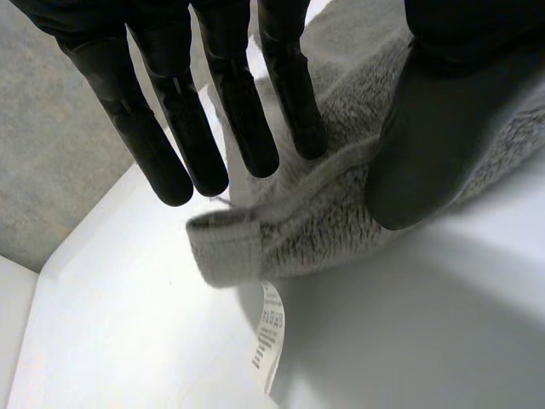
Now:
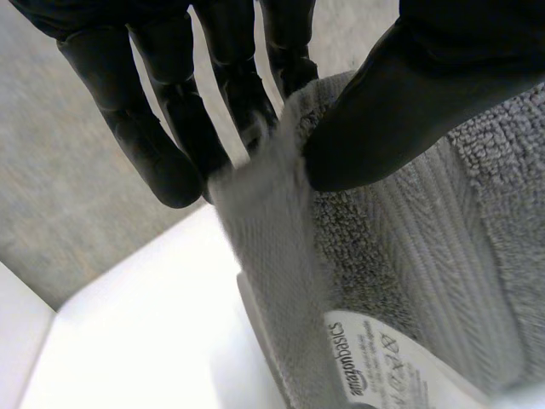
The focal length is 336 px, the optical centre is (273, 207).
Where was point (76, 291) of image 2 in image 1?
[53, 251]
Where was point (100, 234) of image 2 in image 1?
[58, 189]
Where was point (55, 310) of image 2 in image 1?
[38, 272]
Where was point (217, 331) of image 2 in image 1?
[179, 234]
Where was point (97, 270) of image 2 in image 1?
[67, 226]
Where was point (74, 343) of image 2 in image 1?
[58, 291]
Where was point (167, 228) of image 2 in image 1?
[126, 169]
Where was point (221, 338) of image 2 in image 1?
[183, 239]
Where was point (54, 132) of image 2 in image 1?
out of view
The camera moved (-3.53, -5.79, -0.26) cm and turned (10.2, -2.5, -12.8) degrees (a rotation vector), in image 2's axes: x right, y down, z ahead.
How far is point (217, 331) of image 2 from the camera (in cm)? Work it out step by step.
Match in image 1: (179, 234)
Lens distortion: small
With the camera's turn undone = (179, 234) rotated by (-10.2, 2.5, 12.8) degrees = (182, 274)
Shift in y = 274 − 331 = -57 px
Pixels from centre = 274 − 207 = 67 px
Depth = (focal length × move down − pixels from centre × move ahead) / shift = (336 × (-5.79) − 67 × (-0.26)) / (-57) = (-1945.44 − (-17.42)) / (-57) = -1928.02 / (-57) = 33.8 cm
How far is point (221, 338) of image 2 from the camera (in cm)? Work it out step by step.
Match in image 1: (183, 239)
Lens distortion: small
With the camera's turn undone = (183, 239) rotated by (-10.2, 2.5, 12.8) degrees = (185, 280)
Shift in y = 280 − 338 = -58 px
Pixels from centre = 280 − 207 = 73 px
Depth = (focal length × move down − pixels from centre × move ahead) / shift = (336 × (-5.79) − 73 × (-0.26)) / (-58) = (-1945.44 − (-18.98)) / (-58) = -1926.46 / (-58) = 33.2 cm
